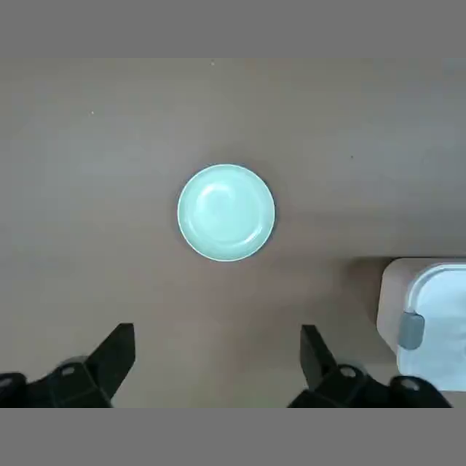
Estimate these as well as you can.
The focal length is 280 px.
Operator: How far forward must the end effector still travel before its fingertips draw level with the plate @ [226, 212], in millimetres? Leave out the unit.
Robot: 447
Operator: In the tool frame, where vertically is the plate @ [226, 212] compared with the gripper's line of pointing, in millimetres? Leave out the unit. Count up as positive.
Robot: 46
